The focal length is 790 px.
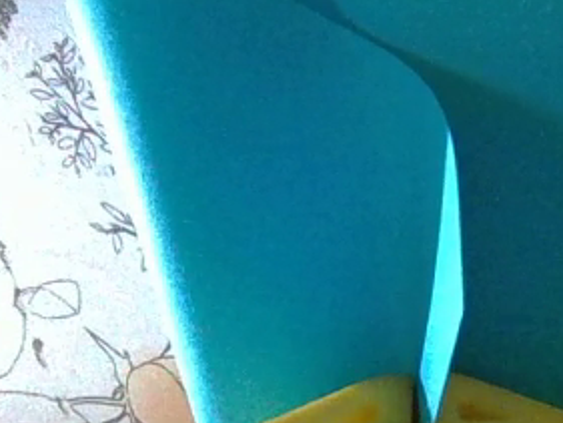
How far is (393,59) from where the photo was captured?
8.6 centimetres

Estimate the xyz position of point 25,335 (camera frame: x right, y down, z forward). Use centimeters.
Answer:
(-3.7, 1.8, 12.5)

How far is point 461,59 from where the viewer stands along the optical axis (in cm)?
8.3

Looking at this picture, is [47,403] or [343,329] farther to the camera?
[47,403]

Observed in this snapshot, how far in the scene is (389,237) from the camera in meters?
0.091

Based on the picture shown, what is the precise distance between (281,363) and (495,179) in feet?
0.119

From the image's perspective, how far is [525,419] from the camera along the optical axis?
7.6 centimetres

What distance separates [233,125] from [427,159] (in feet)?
0.080

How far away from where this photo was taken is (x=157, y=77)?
100mm

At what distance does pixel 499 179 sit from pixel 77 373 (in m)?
0.070

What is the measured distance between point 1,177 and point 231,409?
0.158ft

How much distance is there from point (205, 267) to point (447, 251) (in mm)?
31

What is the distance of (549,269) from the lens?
84mm

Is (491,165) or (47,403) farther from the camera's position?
(47,403)

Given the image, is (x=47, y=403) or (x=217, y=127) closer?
(x=217, y=127)

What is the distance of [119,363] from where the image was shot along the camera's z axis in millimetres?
118

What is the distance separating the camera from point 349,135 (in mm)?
90

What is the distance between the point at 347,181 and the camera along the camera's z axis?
92 mm

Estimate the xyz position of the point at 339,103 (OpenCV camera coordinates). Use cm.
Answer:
(0.7, -1.3, 9.0)

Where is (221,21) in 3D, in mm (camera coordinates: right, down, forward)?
(-7, -23, 94)
